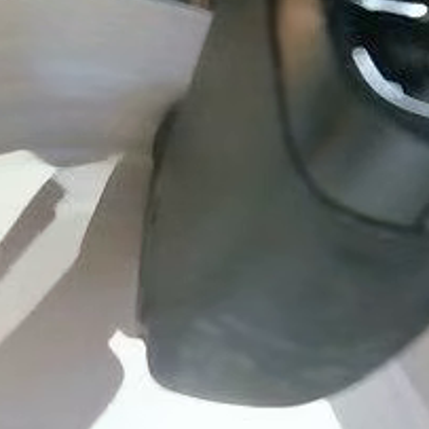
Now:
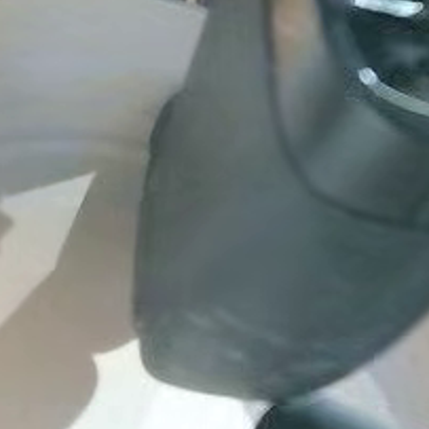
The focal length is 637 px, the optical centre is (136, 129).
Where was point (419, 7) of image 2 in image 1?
on the gripper
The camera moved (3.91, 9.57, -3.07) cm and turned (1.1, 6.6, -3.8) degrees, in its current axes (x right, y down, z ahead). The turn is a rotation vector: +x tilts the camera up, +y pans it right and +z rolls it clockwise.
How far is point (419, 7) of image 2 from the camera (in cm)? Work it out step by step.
Match in image 1: it moves with the camera, so can't triangulate
Depth by eye ≈ 5.3 cm
